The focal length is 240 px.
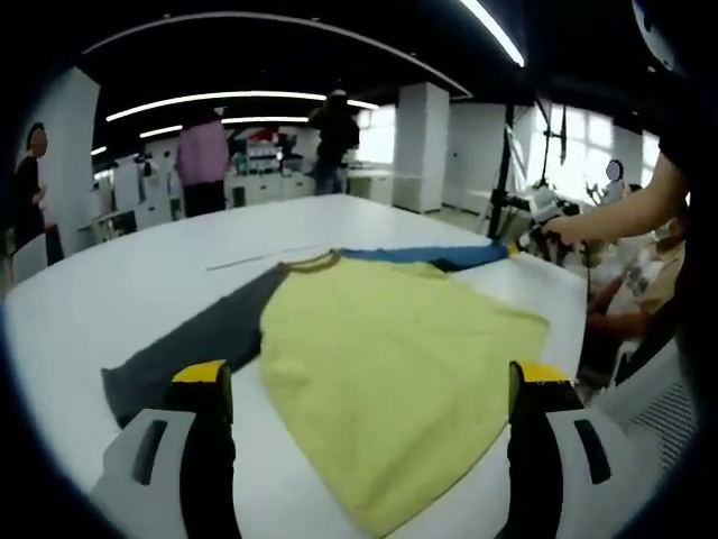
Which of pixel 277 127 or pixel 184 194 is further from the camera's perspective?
pixel 277 127

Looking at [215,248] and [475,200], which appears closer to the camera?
[215,248]

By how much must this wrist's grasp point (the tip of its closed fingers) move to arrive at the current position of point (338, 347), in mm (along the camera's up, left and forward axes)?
(-45, 33, 136)

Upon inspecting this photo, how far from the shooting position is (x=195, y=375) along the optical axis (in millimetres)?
73

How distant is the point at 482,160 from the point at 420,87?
1.94m

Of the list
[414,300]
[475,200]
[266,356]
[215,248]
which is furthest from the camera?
[475,200]

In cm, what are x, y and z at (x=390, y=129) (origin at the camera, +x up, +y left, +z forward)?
(299.8, -49.4, 472.1)

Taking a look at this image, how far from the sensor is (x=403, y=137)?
13.969ft

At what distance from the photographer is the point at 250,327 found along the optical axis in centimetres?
27.4

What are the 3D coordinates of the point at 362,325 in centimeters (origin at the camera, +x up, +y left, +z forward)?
(-7.9, 0.8, 30.1)

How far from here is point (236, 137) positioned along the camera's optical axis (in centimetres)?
437.7

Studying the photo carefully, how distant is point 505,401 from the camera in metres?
0.19

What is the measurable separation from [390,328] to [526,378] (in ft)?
0.76

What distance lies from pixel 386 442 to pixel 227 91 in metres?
5.43

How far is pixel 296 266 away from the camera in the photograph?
0.43m

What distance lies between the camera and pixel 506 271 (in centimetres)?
47.6

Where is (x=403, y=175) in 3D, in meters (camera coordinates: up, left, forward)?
(1.379, -0.539, 3.530)

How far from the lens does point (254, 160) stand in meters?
4.66

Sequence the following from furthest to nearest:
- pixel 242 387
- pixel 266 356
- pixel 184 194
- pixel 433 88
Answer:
pixel 433 88 > pixel 184 194 > pixel 266 356 > pixel 242 387

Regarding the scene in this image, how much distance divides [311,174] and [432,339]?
248.0 centimetres

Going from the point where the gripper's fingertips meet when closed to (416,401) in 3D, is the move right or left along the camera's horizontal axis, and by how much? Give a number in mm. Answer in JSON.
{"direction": "right", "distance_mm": 49}

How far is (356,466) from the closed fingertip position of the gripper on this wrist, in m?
0.11

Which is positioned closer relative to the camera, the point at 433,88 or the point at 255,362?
the point at 255,362

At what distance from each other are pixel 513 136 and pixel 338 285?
80.8cm

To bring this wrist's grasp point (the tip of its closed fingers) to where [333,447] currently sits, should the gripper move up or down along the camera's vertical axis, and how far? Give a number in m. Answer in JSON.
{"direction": "down", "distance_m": 0.100}

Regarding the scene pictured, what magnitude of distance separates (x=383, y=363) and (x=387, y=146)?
5379 mm

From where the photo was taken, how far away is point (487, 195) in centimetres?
205.0
